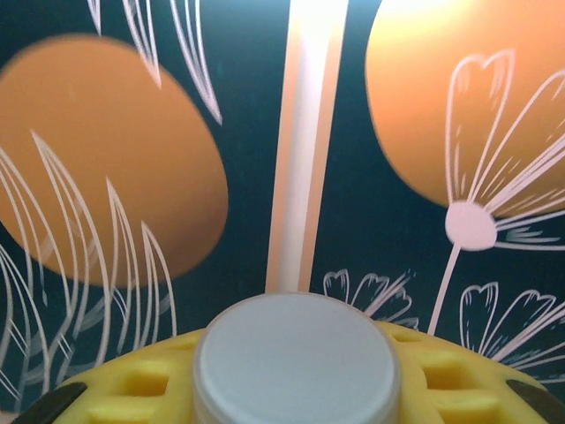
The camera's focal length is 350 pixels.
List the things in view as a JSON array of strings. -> ["pale grey rounded object", "yellow gripper parts", "dark teal patterned surface", "orange round shapes", "pale line-drawn flowers and leaves", "light stripe with orange-tan edges"]
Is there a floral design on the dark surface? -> Yes, there is.
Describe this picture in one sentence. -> A pale grey, rounded object sits between yellow gripper parts in front of a dark teal surface decorated with orange round shapes and pale line-drawn plants.
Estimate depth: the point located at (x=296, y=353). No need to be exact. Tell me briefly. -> 7 centimetres or so.
